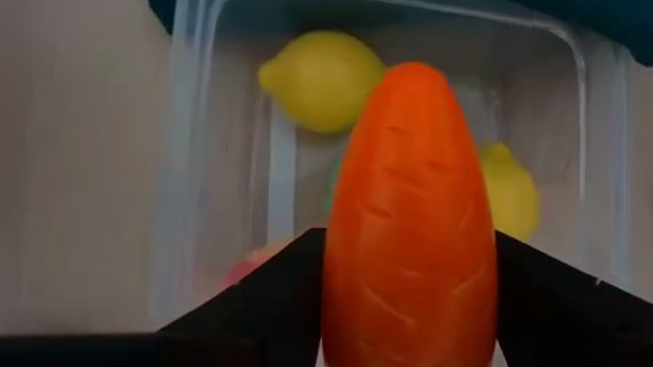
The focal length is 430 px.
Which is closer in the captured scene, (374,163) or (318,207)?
(374,163)

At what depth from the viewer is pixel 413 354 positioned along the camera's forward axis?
0.249ft

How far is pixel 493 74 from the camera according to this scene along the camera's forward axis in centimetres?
22.4

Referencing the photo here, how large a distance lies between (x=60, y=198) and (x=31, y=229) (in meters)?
0.018

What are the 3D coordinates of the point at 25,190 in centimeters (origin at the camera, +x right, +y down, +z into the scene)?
(-13.0, 0.3, 19.8)

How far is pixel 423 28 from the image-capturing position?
192 mm

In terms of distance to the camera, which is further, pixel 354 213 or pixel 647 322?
pixel 354 213

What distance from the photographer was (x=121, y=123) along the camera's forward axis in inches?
8.00

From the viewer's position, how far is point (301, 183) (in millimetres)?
209

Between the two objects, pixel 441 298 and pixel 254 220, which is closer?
pixel 441 298

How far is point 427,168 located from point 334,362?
0.136 ft

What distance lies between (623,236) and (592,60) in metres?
0.074

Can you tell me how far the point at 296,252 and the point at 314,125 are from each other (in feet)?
0.332

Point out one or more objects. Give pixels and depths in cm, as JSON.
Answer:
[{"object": "orange toy carrot", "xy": [411, 233], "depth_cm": 7.7}]

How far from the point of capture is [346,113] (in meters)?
0.179

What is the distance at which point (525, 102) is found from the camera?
22.7 cm

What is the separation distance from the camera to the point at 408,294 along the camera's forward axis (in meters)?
0.076

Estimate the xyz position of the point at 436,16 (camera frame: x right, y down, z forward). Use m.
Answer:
(0.048, -0.072, 0.181)
